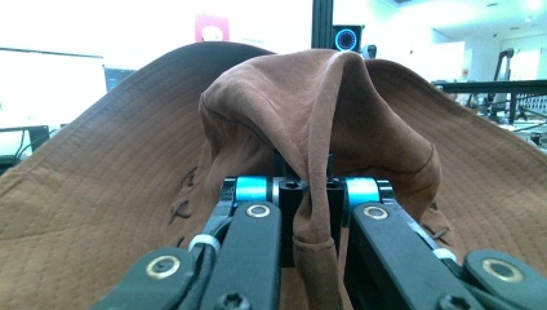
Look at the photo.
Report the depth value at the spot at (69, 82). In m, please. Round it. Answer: That's 1.43 m.
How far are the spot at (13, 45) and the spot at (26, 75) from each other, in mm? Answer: Just about 180 mm.
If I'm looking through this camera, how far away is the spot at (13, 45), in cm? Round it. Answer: 133 cm from the camera.
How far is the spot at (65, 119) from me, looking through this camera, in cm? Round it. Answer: Looks like 144 cm.
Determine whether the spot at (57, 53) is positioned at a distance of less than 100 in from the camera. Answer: Yes
